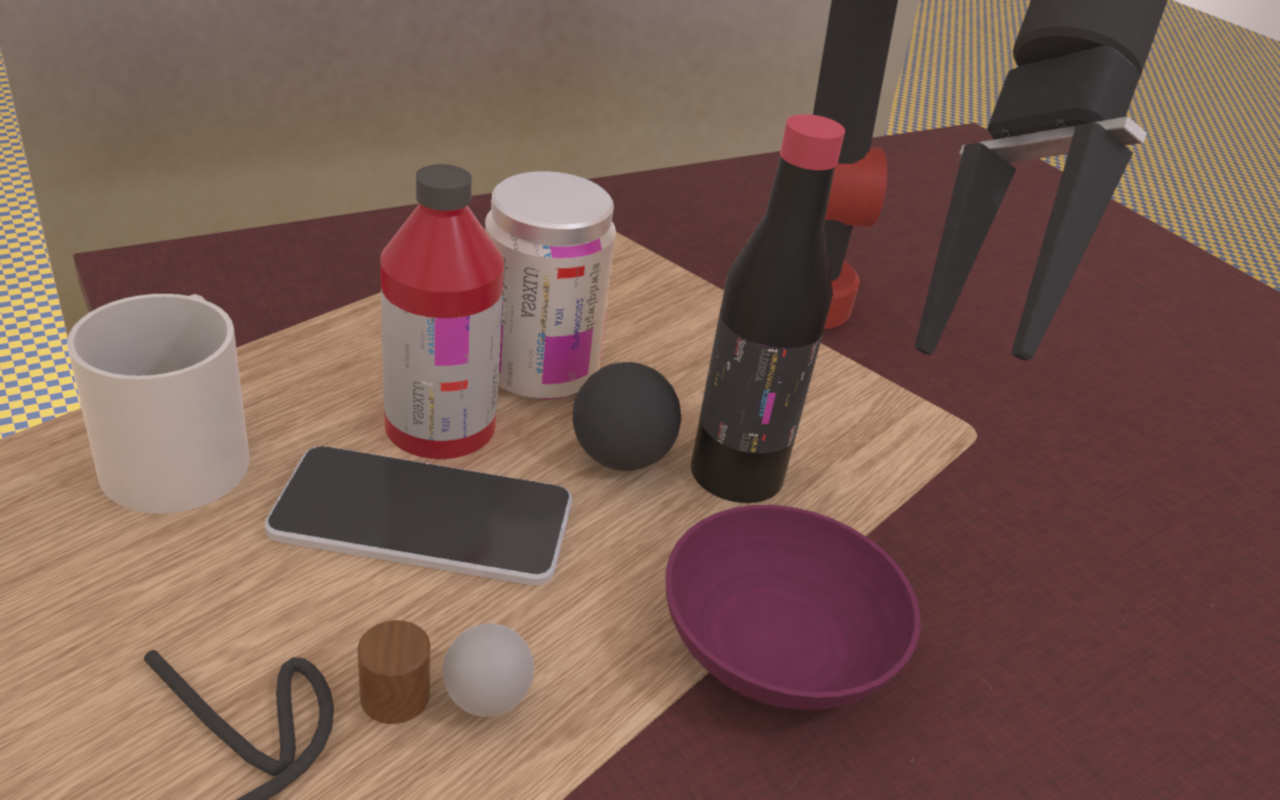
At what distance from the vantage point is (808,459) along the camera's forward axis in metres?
0.706

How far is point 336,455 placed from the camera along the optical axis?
25.27 inches

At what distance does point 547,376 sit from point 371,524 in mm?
161

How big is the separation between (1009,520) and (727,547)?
202mm

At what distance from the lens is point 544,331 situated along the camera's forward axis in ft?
2.242

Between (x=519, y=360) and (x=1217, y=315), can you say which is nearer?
(x=519, y=360)

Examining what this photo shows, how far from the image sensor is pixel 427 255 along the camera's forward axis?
0.590 meters

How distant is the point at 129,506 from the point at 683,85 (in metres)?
0.777

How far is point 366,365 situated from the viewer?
73.0cm

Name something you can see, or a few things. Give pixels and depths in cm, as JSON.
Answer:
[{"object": "mug", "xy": [166, 416], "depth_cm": 56.3}, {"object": "ball", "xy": [626, 416], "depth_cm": 63.1}]

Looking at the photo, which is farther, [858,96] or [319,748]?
[858,96]

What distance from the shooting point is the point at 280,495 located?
610 millimetres

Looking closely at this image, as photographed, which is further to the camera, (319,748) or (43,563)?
(43,563)

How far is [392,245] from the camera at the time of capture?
0.605 meters

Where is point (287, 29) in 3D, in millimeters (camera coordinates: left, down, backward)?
(301, -317, -927)

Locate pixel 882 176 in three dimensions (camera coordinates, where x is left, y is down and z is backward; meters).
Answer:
(-0.173, -0.159, -0.773)

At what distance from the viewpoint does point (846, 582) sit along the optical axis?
23.48 inches

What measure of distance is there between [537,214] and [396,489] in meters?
0.183
